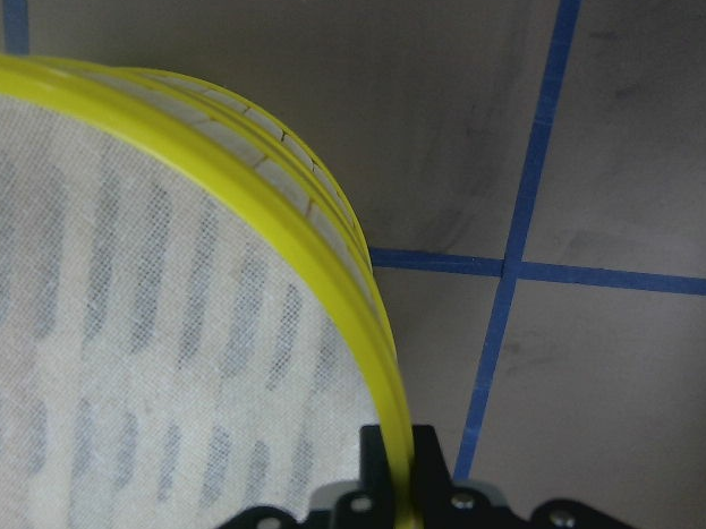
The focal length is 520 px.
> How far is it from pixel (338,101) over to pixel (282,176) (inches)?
5.2 in
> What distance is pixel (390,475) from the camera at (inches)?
5.1 in
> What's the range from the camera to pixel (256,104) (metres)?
0.240 m
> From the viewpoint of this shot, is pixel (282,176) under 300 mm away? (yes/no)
yes
